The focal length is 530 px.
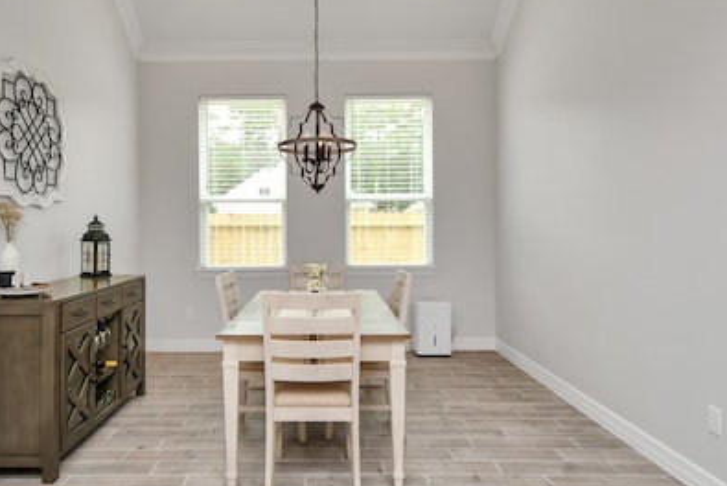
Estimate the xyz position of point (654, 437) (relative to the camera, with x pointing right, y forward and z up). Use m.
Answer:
(1.48, 2.92, -0.99)

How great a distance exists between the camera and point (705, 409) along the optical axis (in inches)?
101

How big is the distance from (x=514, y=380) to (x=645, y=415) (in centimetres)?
141

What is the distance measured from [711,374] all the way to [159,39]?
16.1 feet

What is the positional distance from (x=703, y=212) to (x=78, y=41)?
399 cm

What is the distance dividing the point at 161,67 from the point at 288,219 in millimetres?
1944

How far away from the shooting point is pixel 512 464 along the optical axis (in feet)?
9.29

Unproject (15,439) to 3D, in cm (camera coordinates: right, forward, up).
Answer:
(-168, 246, -94)

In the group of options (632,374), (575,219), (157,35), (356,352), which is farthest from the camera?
(157,35)

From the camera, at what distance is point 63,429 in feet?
8.50

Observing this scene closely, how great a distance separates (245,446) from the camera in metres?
2.96

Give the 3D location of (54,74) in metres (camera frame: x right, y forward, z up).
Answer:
(-2.05, 3.30, 1.12)

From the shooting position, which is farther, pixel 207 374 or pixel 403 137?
pixel 403 137

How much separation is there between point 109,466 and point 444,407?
210 cm

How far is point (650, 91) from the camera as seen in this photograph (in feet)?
9.46

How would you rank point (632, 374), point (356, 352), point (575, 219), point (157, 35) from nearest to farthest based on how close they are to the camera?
point (356, 352), point (632, 374), point (575, 219), point (157, 35)

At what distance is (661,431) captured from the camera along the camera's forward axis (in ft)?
9.39

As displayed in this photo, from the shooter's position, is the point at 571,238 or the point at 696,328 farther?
the point at 571,238

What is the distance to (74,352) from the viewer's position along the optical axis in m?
2.68

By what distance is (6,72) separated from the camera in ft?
8.93

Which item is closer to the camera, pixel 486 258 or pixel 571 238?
pixel 571 238

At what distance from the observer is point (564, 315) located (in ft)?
12.9

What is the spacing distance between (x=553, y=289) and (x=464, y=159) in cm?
173
